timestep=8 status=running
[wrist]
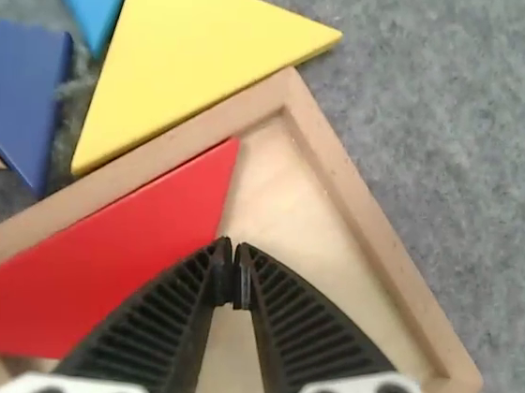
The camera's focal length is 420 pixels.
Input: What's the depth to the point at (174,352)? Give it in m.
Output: 0.084
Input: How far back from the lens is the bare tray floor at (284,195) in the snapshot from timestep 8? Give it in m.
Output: 0.137
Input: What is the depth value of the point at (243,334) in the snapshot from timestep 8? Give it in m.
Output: 0.129
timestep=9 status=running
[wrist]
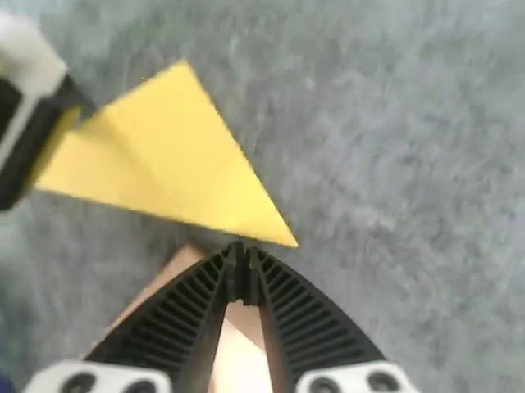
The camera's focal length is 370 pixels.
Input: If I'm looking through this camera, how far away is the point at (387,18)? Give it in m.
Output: 0.122
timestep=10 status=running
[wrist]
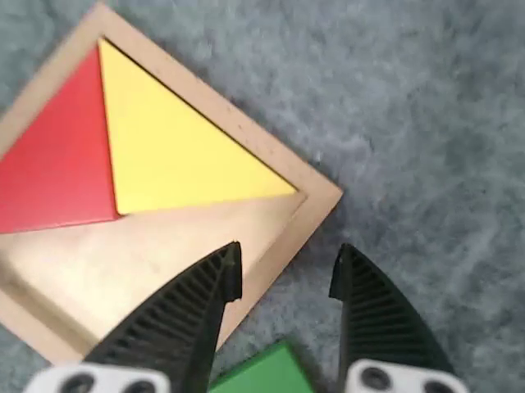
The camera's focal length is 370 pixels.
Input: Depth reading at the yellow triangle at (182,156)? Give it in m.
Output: 0.146
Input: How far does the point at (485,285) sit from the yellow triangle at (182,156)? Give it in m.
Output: 0.131
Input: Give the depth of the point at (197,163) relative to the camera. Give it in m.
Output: 0.146
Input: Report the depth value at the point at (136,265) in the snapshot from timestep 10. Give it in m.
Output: 0.149
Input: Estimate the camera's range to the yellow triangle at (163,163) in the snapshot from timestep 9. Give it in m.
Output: 0.137
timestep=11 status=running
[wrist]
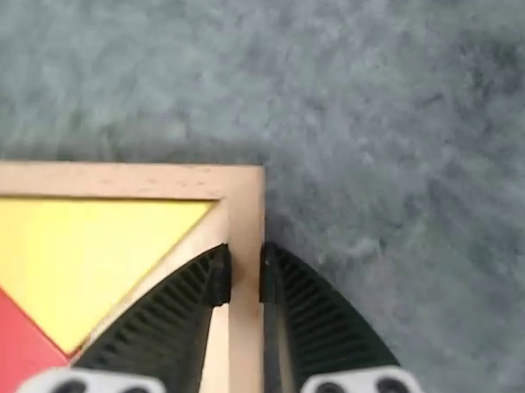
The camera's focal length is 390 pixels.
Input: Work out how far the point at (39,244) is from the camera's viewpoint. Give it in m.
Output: 0.132
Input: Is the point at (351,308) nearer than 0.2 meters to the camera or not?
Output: Yes
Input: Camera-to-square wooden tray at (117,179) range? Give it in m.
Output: 0.125
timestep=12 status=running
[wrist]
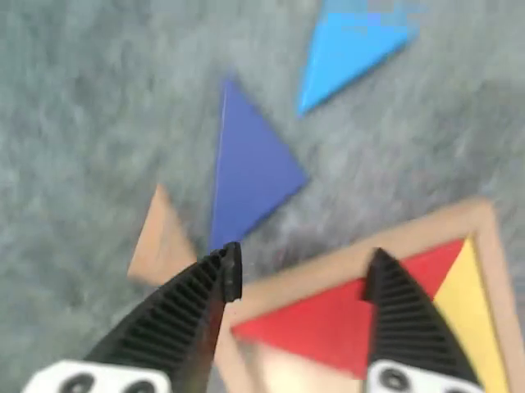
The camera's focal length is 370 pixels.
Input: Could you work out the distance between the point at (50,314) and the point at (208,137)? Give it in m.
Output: 0.094
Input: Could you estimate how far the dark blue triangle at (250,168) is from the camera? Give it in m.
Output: 0.135
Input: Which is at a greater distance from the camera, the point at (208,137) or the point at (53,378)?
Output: point at (208,137)
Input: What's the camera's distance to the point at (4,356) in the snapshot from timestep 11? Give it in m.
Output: 0.138
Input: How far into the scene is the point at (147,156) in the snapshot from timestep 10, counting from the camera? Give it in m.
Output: 0.146
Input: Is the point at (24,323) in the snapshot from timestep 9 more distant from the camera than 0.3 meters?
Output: No
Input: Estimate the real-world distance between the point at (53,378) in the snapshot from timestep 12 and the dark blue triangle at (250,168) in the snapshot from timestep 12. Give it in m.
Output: 0.086
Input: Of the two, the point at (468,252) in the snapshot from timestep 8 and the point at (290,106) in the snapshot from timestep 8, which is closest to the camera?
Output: point at (290,106) in the snapshot from timestep 8
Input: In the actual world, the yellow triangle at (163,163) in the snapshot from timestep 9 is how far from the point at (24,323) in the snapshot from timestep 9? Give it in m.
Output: 0.080
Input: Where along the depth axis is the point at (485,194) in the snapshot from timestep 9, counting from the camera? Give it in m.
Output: 0.127
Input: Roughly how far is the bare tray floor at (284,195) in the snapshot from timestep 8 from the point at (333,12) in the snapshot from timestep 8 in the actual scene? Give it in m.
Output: 0.071
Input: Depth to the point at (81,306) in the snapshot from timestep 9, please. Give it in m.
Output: 0.141
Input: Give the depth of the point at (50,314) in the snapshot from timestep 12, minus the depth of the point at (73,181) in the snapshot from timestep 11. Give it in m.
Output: 0.020
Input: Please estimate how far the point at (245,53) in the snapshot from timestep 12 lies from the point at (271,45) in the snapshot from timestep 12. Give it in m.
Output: 0.009
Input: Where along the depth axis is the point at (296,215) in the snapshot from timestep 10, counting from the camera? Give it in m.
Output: 0.144
